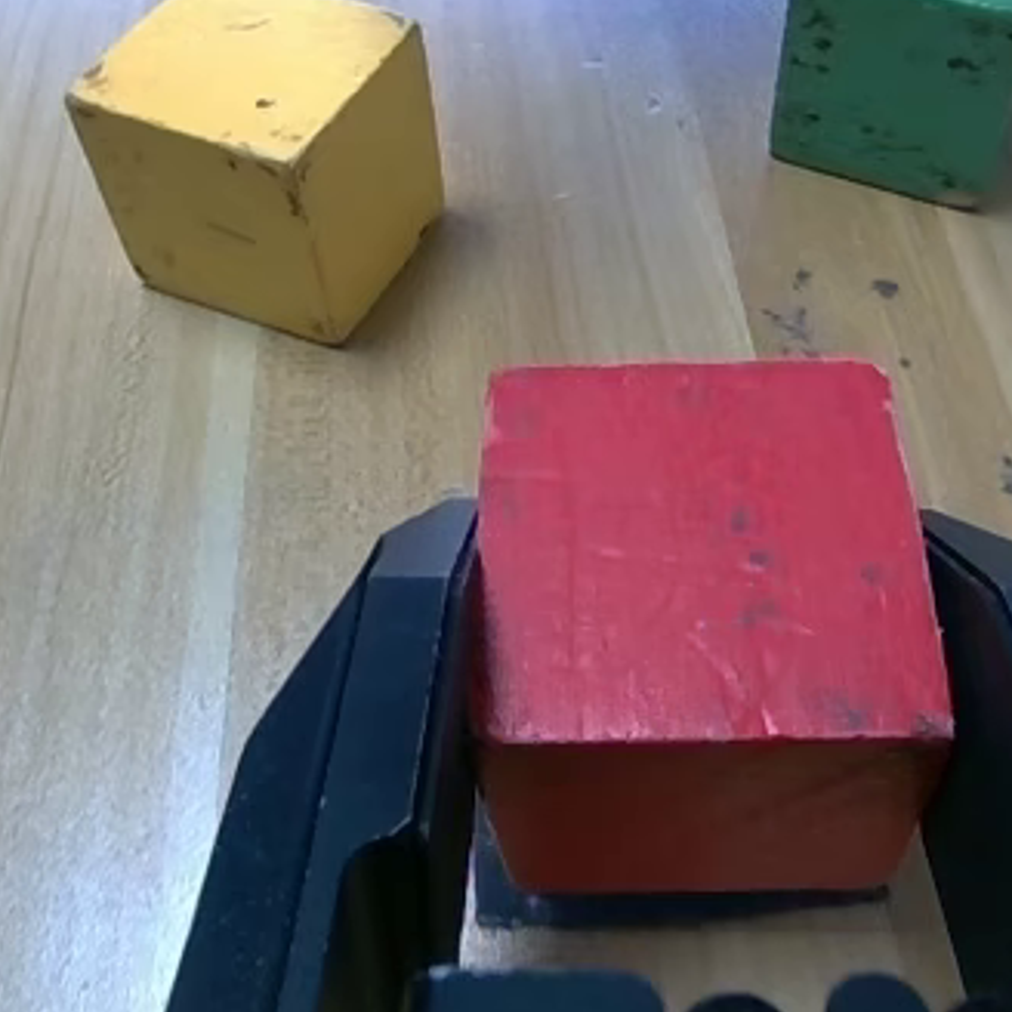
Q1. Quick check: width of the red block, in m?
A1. ~0.040 m

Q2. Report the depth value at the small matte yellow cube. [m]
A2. ~0.167 m

